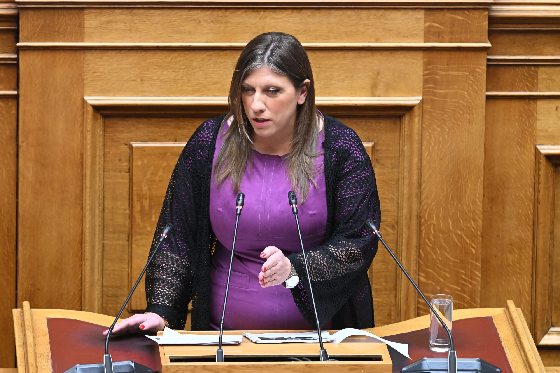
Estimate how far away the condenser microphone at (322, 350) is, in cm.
1380.0
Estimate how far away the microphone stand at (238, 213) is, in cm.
1380.0
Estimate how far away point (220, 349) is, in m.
13.769
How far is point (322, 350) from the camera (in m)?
13.763
